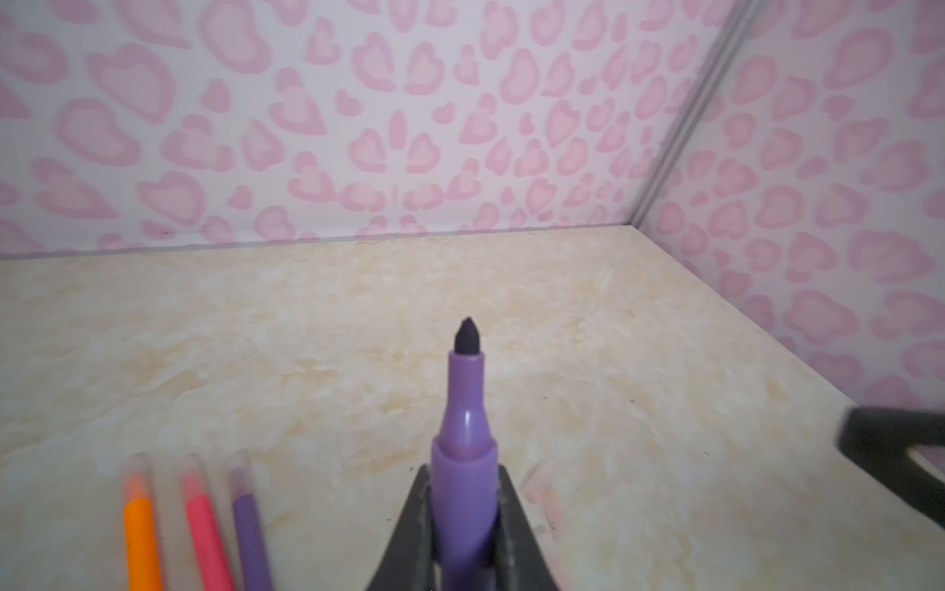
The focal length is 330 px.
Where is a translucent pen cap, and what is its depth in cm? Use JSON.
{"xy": [237, 464], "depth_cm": 28.5}
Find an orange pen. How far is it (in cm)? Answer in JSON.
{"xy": [139, 508], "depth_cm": 24.4}
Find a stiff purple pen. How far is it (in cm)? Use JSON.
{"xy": [251, 557], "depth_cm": 23.6}
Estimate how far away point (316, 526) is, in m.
0.26
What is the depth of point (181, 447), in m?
0.29
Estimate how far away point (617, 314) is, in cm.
53.6
